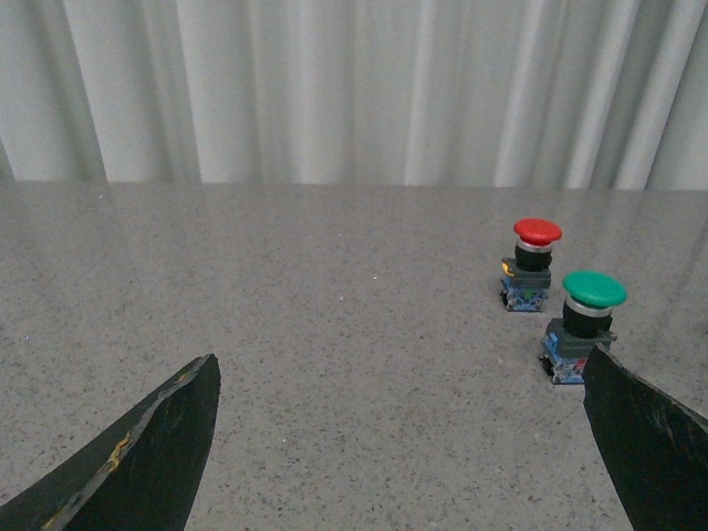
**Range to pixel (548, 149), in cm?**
67.8 centimeters.

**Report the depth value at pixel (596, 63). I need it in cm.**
61.1 centimeters.

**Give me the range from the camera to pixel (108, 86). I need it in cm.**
62.1 centimeters.

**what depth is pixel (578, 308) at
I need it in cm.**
28.4 centimeters.

